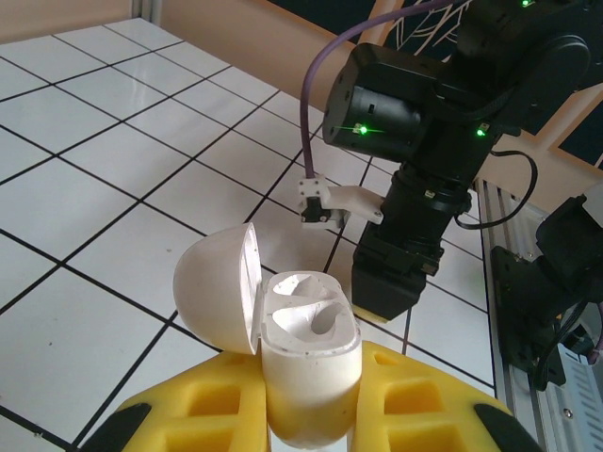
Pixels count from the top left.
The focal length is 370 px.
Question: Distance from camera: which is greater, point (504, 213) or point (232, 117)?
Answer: Looks like point (504, 213).

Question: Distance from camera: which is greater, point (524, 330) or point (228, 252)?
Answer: Looks like point (524, 330).

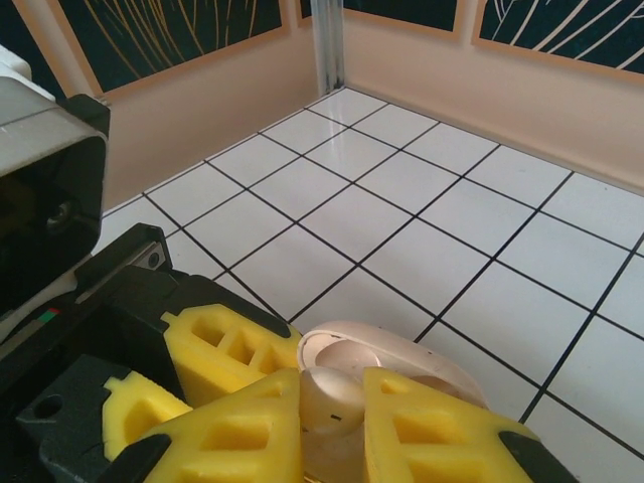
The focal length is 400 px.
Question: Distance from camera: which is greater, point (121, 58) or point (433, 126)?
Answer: Looks like point (433, 126).

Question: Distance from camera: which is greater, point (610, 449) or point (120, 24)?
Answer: Looks like point (120, 24).

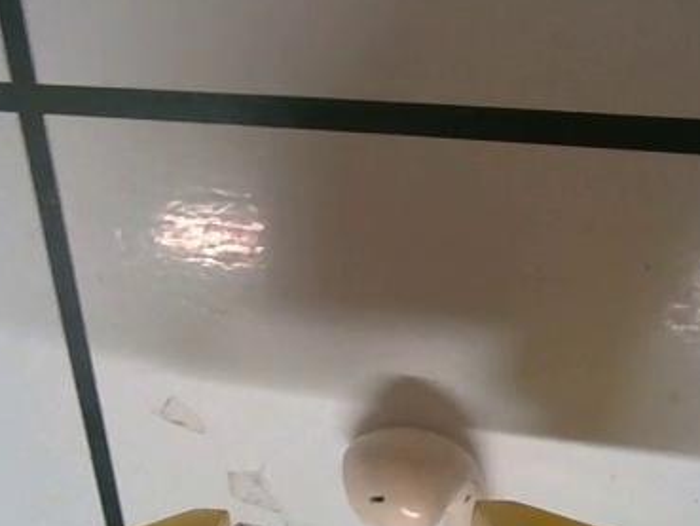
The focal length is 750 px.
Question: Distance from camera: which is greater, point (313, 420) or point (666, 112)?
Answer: Looks like point (313, 420).

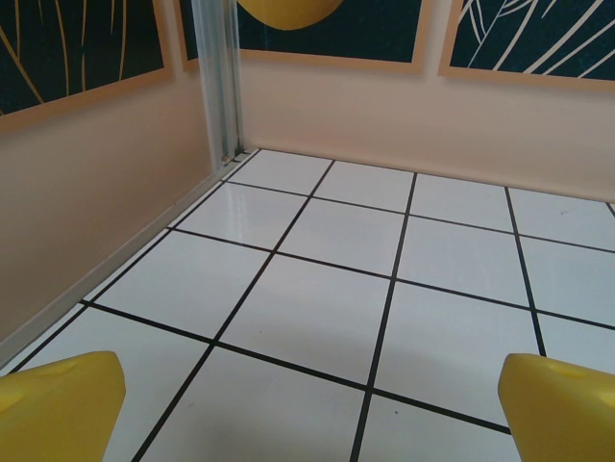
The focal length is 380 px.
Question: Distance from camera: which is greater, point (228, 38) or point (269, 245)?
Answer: Looks like point (228, 38).

